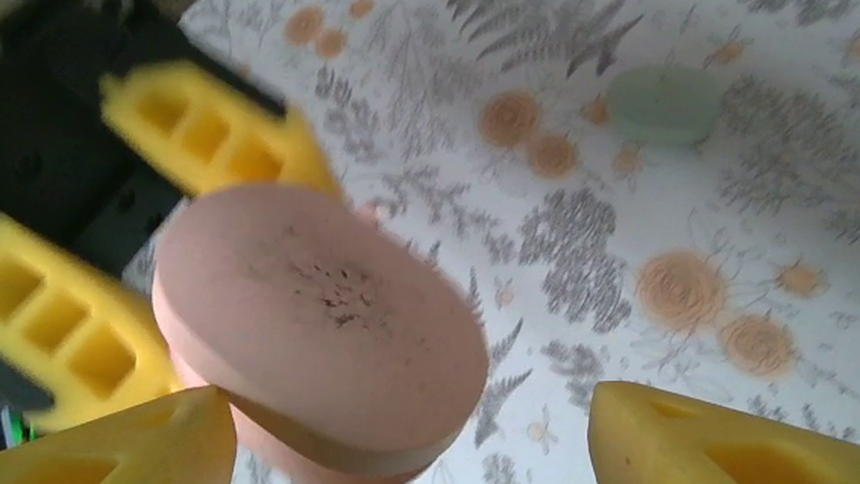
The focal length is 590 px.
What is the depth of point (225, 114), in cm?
12.8
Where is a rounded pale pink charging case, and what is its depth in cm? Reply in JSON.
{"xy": [346, 354], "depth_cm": 9.8}
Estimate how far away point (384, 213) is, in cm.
39.8
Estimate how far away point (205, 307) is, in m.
0.093
